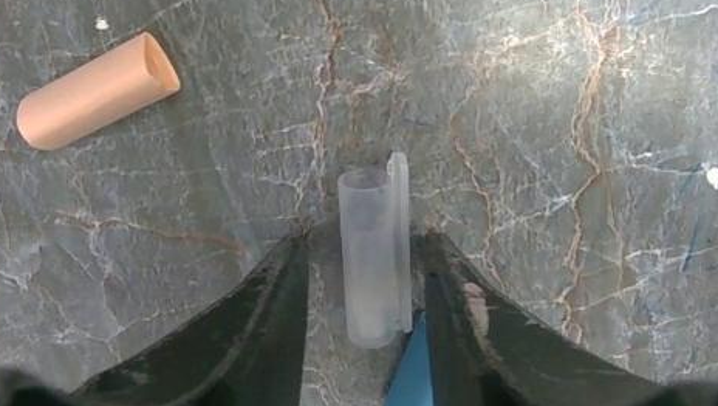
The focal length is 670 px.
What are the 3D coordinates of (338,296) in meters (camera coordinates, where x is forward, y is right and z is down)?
(0.158, -0.005, 0.022)

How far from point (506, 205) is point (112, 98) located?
0.277ft

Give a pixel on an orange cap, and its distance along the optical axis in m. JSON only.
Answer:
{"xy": [96, 90], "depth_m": 0.128}

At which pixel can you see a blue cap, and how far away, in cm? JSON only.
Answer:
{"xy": [410, 381], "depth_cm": 16.1}

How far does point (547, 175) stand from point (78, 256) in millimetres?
107

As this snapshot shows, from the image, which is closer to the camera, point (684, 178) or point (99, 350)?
point (684, 178)

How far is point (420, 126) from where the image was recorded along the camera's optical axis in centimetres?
13.9

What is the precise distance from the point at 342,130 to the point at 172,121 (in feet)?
0.117

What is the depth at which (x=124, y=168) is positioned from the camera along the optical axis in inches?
5.69

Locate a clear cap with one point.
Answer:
(373,256)

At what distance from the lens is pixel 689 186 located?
0.470ft

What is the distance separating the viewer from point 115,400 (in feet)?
0.219

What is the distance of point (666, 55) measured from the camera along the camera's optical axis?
5.14 inches

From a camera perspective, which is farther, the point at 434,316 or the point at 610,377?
the point at 434,316

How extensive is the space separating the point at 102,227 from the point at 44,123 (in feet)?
0.098

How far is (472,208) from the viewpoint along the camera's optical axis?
0.482 feet

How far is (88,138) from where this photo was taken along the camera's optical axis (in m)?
0.142

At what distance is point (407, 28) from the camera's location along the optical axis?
5.10 inches

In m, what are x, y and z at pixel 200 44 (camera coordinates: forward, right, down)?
(0.132, -0.031, -0.032)

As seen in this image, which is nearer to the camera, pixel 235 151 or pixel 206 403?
pixel 206 403
